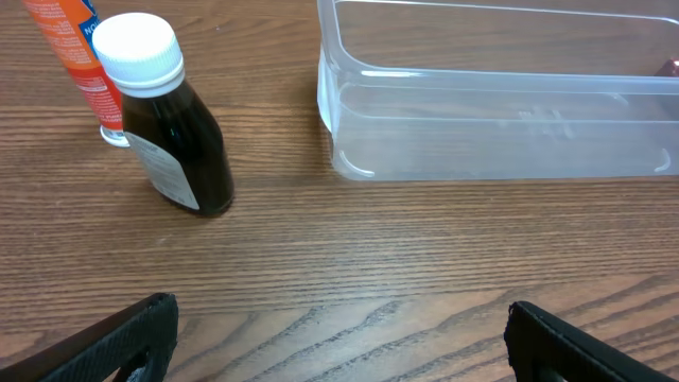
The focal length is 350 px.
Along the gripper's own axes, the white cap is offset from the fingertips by 77 millimetres to the left, 66 millimetres up and 69 millimetres forward.
